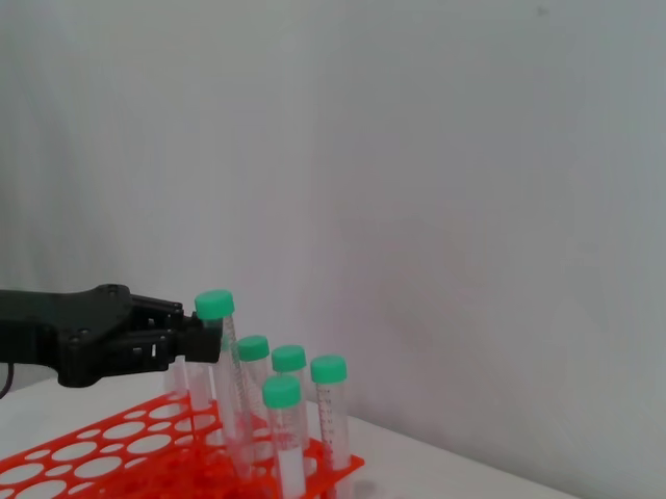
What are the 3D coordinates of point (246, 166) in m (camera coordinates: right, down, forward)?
(-0.089, -0.080, 0.595)

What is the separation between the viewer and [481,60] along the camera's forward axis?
0.413 m

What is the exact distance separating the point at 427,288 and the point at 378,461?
0.142m

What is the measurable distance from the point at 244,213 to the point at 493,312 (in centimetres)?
27.3

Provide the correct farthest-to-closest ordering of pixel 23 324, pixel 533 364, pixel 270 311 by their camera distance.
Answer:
pixel 270 311
pixel 533 364
pixel 23 324

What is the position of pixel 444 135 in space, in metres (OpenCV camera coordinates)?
(0.073, -0.081, 0.442)

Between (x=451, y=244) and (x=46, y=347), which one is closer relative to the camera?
(x=46, y=347)

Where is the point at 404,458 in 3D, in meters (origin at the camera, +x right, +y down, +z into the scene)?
(0.050, 0.163, 0.496)

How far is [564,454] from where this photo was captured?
0.437 metres

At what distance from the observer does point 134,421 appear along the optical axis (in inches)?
18.17

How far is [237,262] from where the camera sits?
2.089 feet

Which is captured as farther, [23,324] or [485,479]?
[485,479]

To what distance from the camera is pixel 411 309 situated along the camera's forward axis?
1.631 feet

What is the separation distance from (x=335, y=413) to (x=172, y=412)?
0.560 feet

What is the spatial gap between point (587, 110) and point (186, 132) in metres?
0.410

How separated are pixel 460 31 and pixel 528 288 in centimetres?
17.7

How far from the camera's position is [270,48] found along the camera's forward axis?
541 millimetres

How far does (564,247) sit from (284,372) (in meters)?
0.193

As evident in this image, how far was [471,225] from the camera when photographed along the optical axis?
44.4 centimetres

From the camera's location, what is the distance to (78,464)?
1.323ft

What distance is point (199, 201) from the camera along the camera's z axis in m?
0.659

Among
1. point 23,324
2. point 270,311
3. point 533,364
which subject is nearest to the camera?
point 23,324

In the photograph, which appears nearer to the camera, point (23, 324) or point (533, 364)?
point (23, 324)
